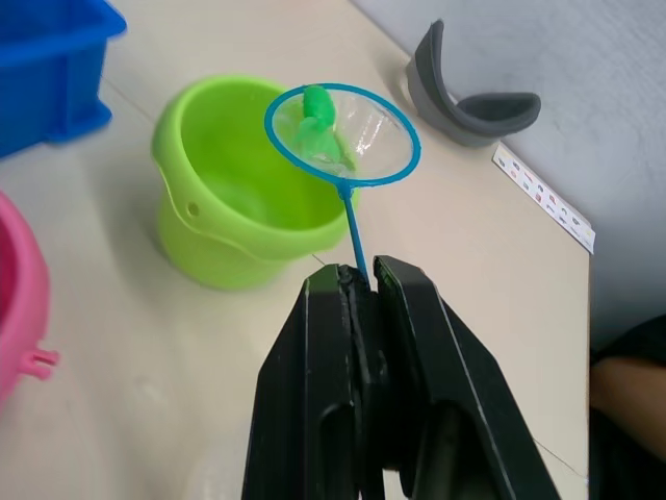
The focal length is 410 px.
> Quick one: depth of the point at <513, 160>? Answer in millimeters.
The point at <513, 160> lies at roughly 611 millimetres from the camera.
> what is distance of the point at <90, 95> to the camera
Answer in millimeters.
From the viewpoint of this photo, the point at <90, 95> is 268 millimetres away.
> Give me the range from the camera to the green toy fish near <315, 109>. Answer in millimeters.
The z-distance from the camera to the green toy fish near <315, 109> is 196 millimetres.
> Guess how far the point at <253, 298> is from the lens. Answer in millimeters.
Seen from the camera, the point at <253, 298> lies at a depth of 289 millimetres.
> So how far away from us is the point at <87, 78> in this picture? Answer in millimeters.
The point at <87, 78> has a depth from the camera of 253 millimetres.
